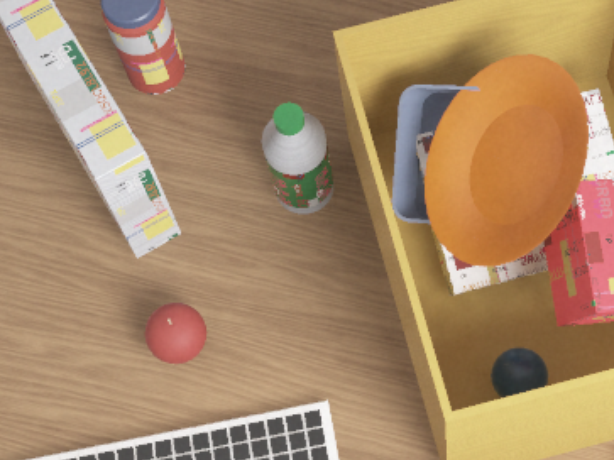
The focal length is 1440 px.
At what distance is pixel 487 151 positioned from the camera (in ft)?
4.475

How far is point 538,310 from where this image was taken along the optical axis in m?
1.477

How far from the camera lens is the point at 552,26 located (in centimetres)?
145.3

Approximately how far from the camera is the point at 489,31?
143.4 cm

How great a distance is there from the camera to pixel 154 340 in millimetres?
1454

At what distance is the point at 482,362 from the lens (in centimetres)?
146.1

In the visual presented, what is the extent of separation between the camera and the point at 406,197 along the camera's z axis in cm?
143.9

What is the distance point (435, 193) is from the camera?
4.548ft

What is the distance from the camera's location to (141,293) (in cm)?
153.1
